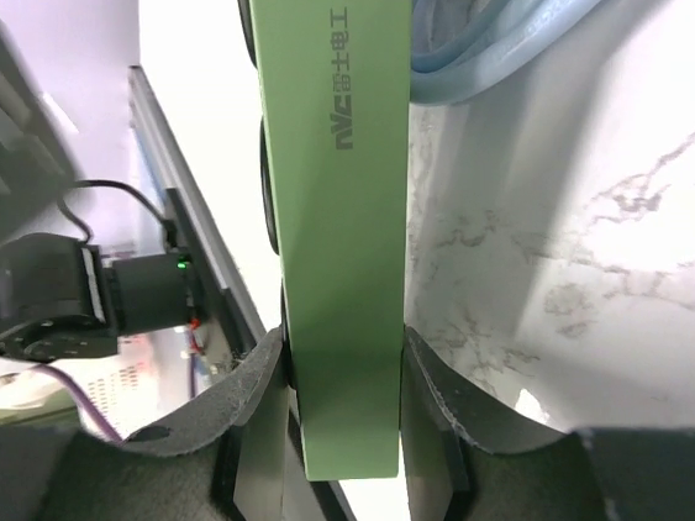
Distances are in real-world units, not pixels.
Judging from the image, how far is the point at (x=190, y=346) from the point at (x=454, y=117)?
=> approximately 38 centimetres
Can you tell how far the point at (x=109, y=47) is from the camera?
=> approximately 55 centimetres
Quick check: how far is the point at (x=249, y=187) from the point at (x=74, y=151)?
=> approximately 45 centimetres
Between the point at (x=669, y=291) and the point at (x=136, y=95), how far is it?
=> approximately 60 centimetres
